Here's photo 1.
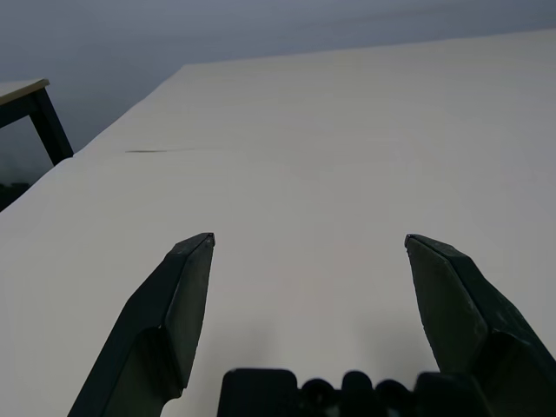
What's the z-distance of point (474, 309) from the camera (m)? 0.076 m
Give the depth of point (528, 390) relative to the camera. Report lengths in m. 0.065 m
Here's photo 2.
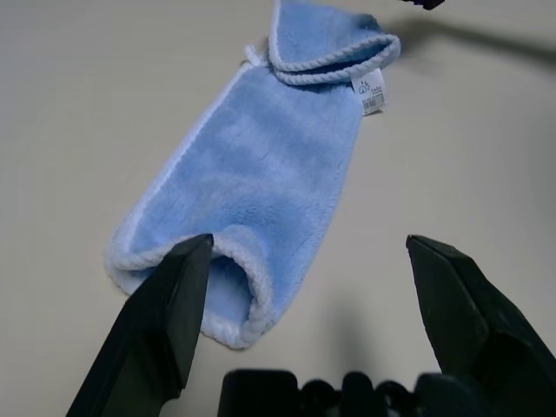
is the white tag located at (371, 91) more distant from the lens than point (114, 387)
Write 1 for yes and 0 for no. 1
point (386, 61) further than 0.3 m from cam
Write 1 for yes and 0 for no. 0
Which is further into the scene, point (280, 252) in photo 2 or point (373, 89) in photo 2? point (373, 89) in photo 2
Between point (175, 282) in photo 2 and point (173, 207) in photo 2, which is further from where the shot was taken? point (173, 207) in photo 2
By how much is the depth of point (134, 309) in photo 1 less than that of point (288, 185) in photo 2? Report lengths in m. 0.096 m
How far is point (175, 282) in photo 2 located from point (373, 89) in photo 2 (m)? 0.178 m
